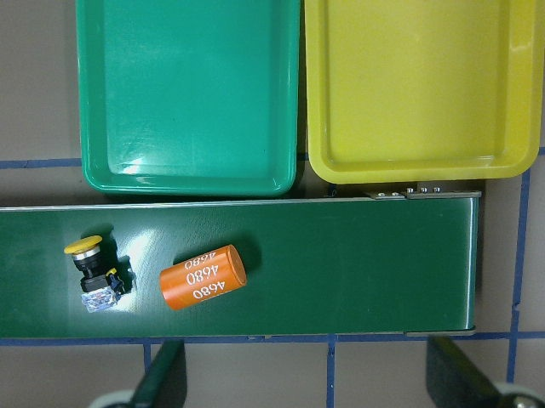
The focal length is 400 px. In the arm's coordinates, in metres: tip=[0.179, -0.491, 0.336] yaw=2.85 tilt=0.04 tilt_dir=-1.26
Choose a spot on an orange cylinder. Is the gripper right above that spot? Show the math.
Orange cylinder: at (209, 275)
Where the gripper would land: (291, 237)
Offset right in the picture: about -0.086 m
Offset up in the picture: about -0.034 m
Picture right, in the arm's axes = (cos(yaw), sin(yaw)) = (cos(2.85), sin(2.85)) = (-0.958, 0.287)
Picture up, in the arm's axes = (-sin(yaw), cos(yaw)) = (-0.287, -0.958)
Move = offset right * picture right + offset up * picture up = -0.086 * (-0.958, 0.287) + (-0.034) * (-0.287, -0.958) = (0.092, 0.008) m
Goal = tip + move = (0.179, -0.491) + (0.092, 0.008) = (0.271, -0.483) m
Length of the move = sqrt(0.092^2 + 0.008^2) = 0.092 m
Lined up (within 0.02 m)? 0.092 >= 0.02, so no
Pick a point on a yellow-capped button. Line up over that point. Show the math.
Yellow-capped button: at (82, 246)
Where the gripper would land: (291, 237)
Offset right in the picture: about -0.221 m
Offset up in the picture: about -0.003 m
Picture right, in the arm's axes = (cos(yaw), sin(yaw)) = (cos(2.85), sin(2.85)) = (-0.958, 0.287)
Picture up, in the arm's axes = (-sin(yaw), cos(yaw)) = (-0.287, -0.958)
Move = offset right * picture right + offset up * picture up = -0.221 * (-0.958, 0.287) + (-0.003) * (-0.287, -0.958) = (0.213, -0.061) m
Goal = tip + move = (0.179, -0.491) + (0.213, -0.061) = (0.392, -0.552) m
Length of the move = sqrt(0.213^2 + (-0.061)^2) = 0.222 m
Already lined up (within 0.02 m)? 0.222 >= 0.02, so no
